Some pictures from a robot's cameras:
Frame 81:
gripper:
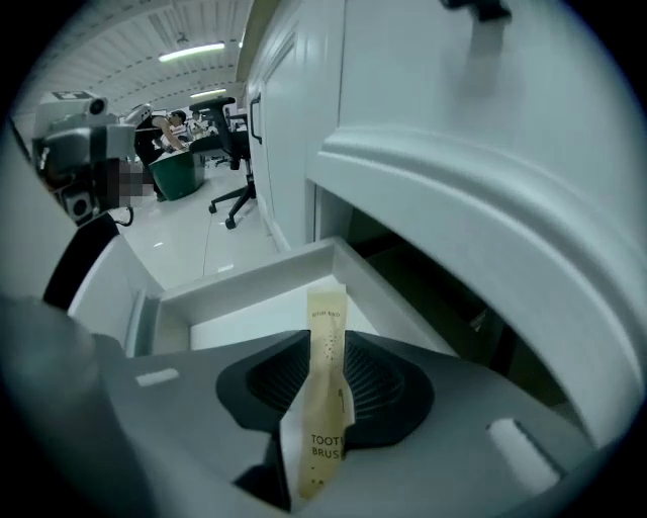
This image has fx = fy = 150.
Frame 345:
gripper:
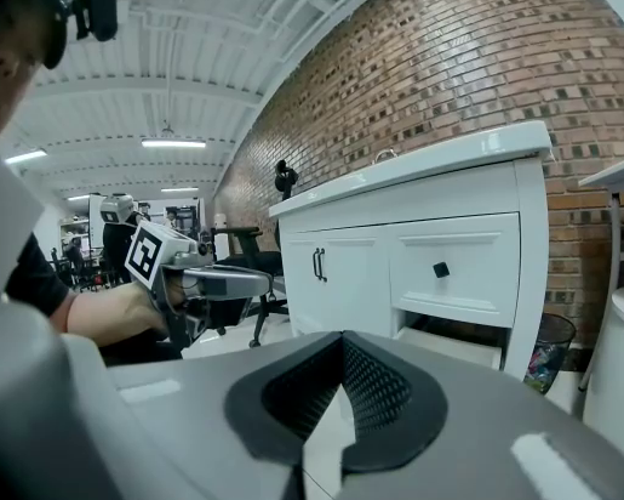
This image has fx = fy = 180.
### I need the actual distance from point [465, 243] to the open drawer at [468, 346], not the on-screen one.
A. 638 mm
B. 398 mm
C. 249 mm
C

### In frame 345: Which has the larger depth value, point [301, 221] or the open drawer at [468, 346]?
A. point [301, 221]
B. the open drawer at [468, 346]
A

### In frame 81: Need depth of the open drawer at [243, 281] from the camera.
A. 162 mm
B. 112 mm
A

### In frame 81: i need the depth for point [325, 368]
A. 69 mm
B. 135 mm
B

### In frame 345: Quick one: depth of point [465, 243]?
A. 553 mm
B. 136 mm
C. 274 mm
C

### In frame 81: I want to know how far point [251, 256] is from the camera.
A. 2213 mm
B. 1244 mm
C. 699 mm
C

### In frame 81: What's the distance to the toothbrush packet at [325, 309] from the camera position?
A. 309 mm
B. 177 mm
B

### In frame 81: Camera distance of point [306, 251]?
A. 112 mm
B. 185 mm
B

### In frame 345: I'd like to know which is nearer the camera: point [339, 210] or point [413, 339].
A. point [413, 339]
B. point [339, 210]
A

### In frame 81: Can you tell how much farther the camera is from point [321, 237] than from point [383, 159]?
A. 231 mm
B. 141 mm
B

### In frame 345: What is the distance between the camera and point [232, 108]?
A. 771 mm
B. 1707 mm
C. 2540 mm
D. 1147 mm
C

